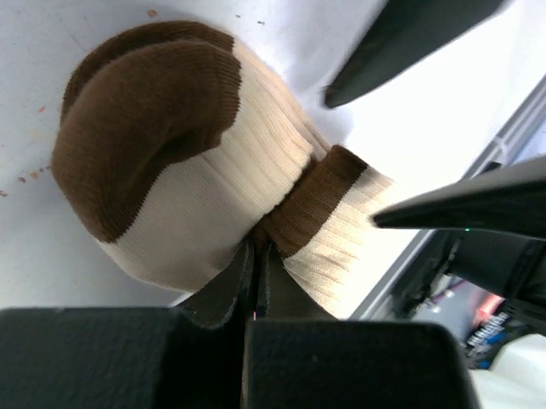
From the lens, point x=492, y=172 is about 9.7 centimetres away.
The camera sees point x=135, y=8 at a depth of 9.3 centimetres.
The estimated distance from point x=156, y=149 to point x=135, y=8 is 4.1 centimetres.
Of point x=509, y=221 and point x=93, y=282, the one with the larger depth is point x=93, y=282.
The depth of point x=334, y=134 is 17.1 centimetres.
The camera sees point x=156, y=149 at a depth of 8.6 centimetres.
